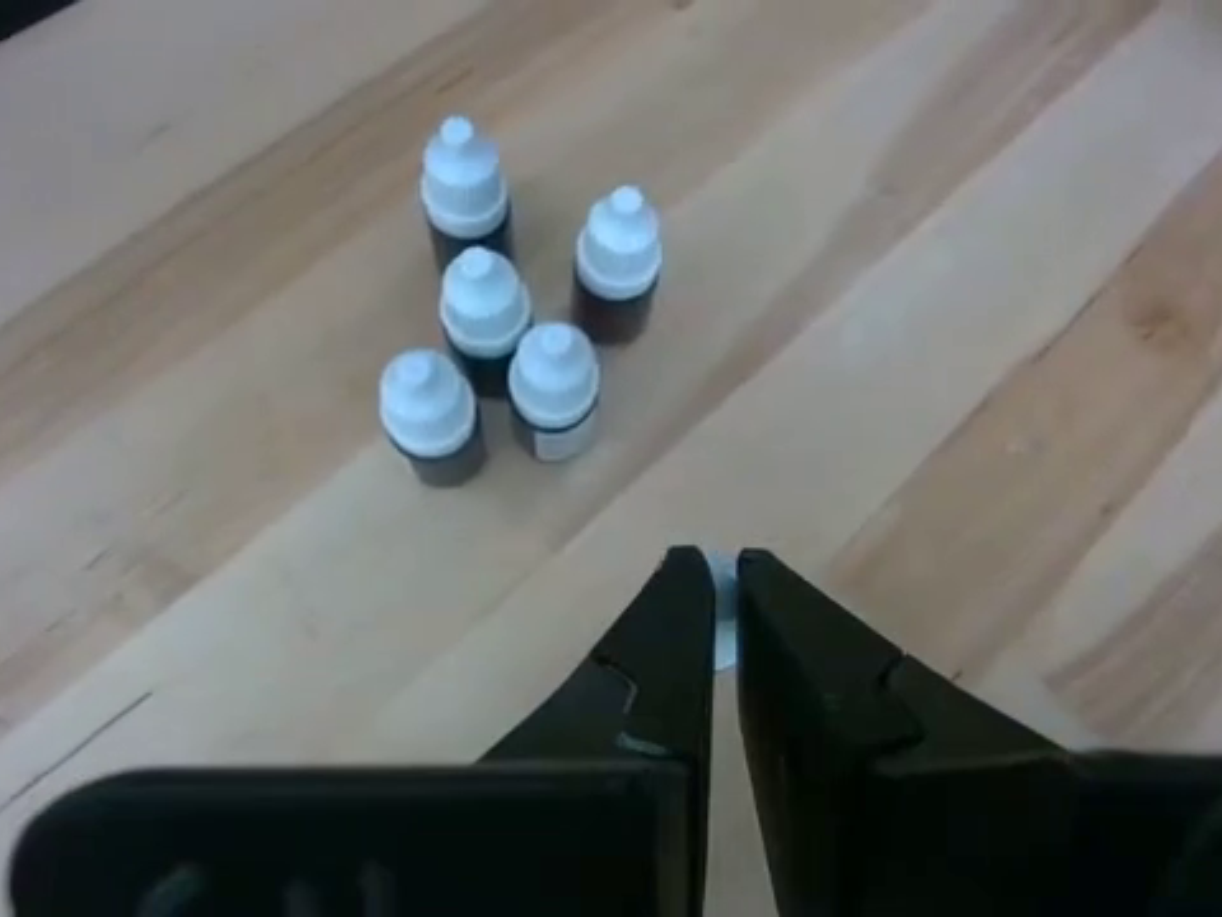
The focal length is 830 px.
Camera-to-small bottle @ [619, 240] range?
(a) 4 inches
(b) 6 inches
b
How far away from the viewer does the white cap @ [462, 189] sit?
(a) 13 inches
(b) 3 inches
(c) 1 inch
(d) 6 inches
d
